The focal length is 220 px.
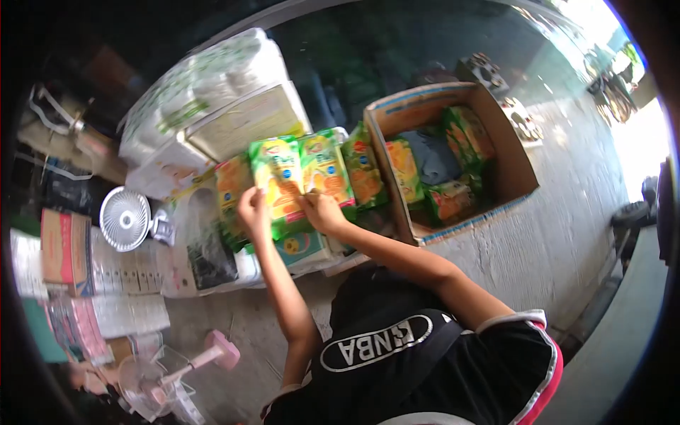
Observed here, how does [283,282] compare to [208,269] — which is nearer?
[283,282]

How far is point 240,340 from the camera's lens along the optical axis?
4.234ft

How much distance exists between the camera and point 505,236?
49.61 inches

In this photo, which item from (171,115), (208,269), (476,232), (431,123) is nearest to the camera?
(171,115)

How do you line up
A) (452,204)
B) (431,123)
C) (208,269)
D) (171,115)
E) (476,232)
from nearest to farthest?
(171,115) → (208,269) → (452,204) → (431,123) → (476,232)

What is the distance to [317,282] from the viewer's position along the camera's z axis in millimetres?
1277

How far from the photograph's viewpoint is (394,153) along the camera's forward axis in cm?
67.4

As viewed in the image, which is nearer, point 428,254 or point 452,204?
point 428,254

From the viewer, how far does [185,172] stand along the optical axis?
0.453m

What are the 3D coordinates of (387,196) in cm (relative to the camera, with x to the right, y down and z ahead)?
(11.4, -3.7, 54.8)

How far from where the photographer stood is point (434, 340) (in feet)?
0.609

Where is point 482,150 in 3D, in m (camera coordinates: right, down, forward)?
(0.456, -0.197, 0.587)

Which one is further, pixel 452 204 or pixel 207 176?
pixel 452 204

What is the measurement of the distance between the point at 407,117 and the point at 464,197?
1.054 feet

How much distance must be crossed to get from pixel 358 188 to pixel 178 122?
450 mm

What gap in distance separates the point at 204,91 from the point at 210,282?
465 millimetres

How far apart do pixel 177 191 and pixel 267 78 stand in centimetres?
43.1

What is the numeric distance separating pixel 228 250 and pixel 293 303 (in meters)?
0.234

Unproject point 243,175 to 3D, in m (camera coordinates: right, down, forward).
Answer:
(-0.246, -0.089, 0.497)

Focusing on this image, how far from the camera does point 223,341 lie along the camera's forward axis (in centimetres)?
124.8

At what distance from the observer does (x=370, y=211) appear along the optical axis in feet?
2.067

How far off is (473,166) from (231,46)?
77.8cm

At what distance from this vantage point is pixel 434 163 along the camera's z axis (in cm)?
69.7
